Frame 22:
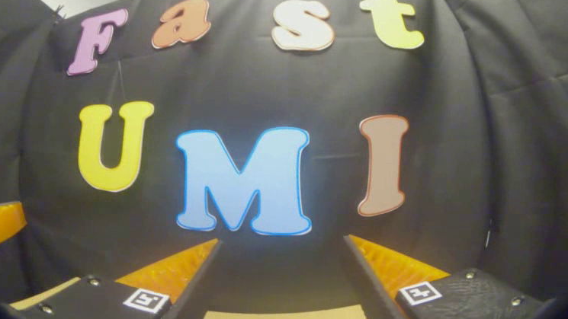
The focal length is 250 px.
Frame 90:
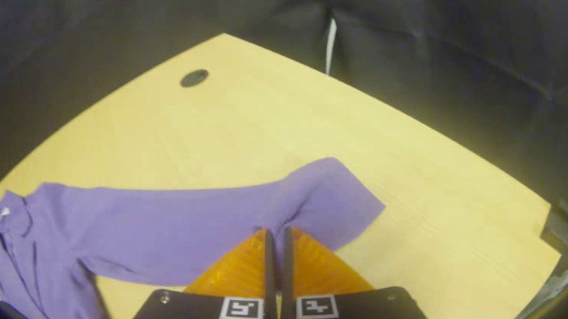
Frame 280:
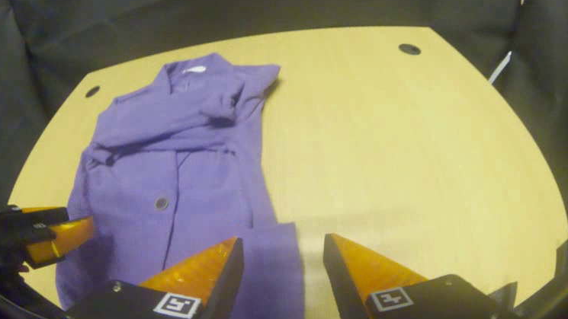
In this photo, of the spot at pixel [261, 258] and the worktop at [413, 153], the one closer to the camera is the spot at pixel [261, 258].
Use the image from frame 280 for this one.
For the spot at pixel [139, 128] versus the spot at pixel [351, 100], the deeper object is the spot at pixel [351, 100].
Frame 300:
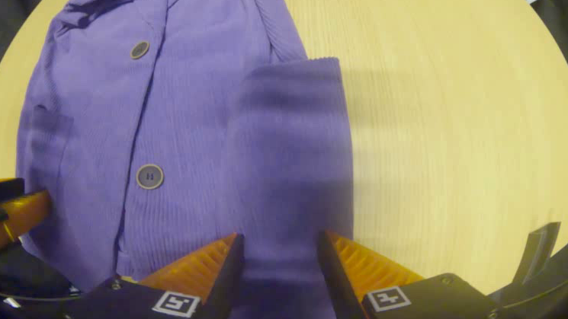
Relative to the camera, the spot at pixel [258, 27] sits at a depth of 16.9 centimetres.
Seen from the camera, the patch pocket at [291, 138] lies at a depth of 15.2 centimetres.
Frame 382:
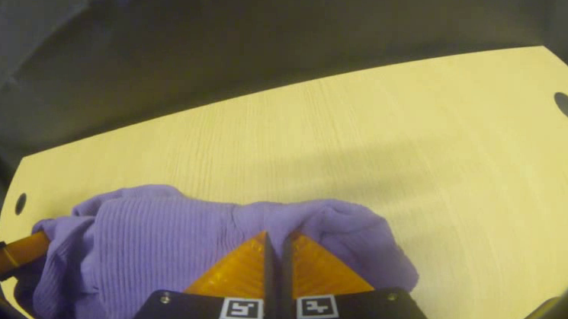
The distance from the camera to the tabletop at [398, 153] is 18.5 centimetres.
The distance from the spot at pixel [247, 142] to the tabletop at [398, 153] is 13.9 centimetres.
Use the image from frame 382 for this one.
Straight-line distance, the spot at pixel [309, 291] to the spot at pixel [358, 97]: 21.0 centimetres.
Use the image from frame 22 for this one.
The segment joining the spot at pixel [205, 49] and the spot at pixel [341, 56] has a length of 49.5 centimetres.
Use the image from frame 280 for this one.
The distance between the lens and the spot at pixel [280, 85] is 43.0 centimetres.
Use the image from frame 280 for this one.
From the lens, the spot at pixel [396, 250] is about 22.7 centimetres away.
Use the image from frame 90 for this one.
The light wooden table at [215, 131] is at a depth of 29.6 centimetres.
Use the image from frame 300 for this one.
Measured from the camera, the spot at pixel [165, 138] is 16.1 centimetres away.
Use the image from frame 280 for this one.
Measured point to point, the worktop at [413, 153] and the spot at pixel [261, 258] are 24.0 centimetres apart.
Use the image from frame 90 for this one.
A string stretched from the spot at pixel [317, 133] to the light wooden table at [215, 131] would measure 12.6 centimetres.
